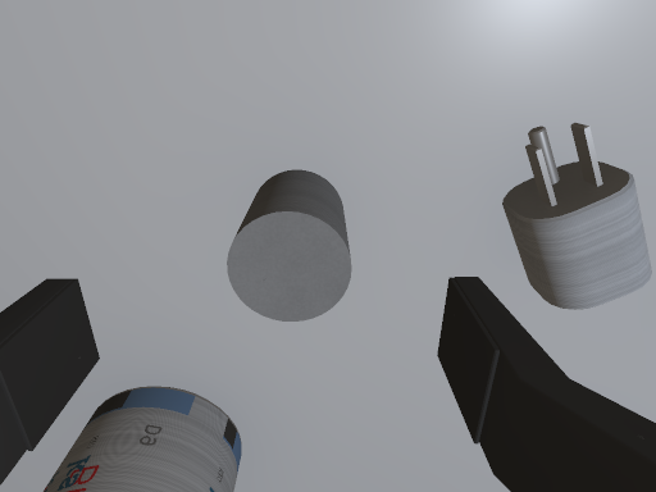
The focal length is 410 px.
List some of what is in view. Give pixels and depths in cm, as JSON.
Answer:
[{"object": "plug", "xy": [578, 226], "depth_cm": 10.9}, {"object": "cylinder", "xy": [291, 249], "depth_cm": 10.0}]

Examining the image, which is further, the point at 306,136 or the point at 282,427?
the point at 282,427

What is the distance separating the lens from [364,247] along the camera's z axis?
0.145m

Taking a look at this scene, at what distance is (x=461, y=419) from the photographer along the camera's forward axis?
180 mm

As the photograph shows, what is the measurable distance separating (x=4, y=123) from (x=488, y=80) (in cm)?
14.9

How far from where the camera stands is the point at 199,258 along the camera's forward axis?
146 millimetres

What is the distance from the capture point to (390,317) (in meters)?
0.157

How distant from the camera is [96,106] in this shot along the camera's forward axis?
124 millimetres

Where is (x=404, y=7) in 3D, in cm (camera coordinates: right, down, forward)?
(2.1, -6.7, 11.4)

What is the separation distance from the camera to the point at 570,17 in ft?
0.380

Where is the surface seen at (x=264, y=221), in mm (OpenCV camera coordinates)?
(-15, -6, 97)

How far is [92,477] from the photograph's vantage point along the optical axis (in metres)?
0.129

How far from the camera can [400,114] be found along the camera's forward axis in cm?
12.6

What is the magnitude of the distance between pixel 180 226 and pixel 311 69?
0.068 metres

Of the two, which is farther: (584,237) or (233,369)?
(233,369)

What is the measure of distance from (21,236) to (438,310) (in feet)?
0.501

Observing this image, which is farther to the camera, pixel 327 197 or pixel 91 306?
pixel 91 306

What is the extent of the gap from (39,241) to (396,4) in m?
0.140
